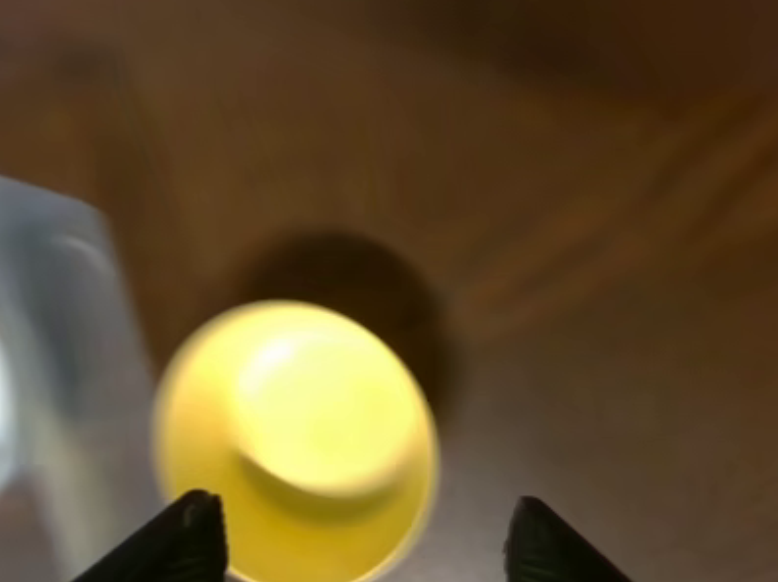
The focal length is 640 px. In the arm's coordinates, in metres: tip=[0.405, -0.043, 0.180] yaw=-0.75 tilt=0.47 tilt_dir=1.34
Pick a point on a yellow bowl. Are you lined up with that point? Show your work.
Yellow bowl: pixel (292, 424)
Going straight down, the gripper lands at: (467, 385)
Gap right in the image ≈ -0.081 m
Gap up in the image ≈ -0.022 m
Image right, in the arm's axes = (cos(yaw), sin(yaw)) = (cos(-0.75), sin(-0.75)) = (0.732, -0.682)
Image up, in the arm's axes = (-sin(yaw), cos(yaw)) = (0.682, 0.732)
Move = gap right · image right + gap up · image up = -0.081 · (0.732, -0.682) + (-0.022) · (0.682, 0.732) = (-0.074, 0.039) m
Target = tip + move = (0.405, -0.043) + (-0.074, 0.039) = (0.331, -0.004) m
Length of the move = √((-0.074)² + 0.039²) = 0.084 m
Lined up (within 0.02 m)? 0.084 ≥ 0.02, so no
